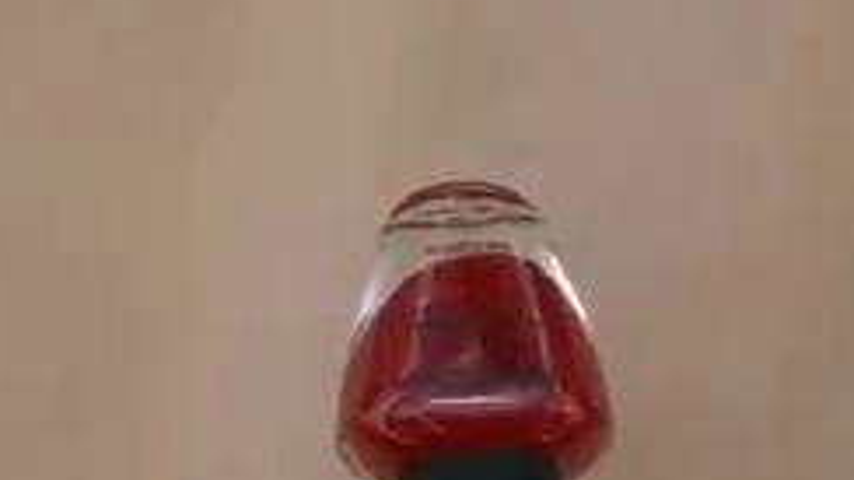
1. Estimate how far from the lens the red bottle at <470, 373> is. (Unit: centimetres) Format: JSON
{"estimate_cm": 10.5}
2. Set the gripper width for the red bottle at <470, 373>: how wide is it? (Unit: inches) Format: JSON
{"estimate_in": 0.9}
